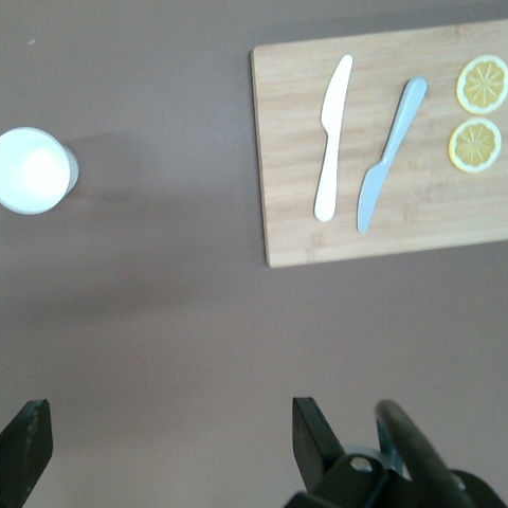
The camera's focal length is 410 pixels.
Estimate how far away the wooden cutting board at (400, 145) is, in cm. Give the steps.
Physical size ≈ 24.1 cm
Endpoints: (388, 32), (411, 250)
Apparent size = √((411 - 388)² + (250 - 32)²) = 219 px
Distance = focal length × physical size / apparent size = 410 × 24.1 / 219 = 45.1 cm
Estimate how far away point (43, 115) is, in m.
0.440
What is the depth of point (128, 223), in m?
0.469
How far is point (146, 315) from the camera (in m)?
0.494
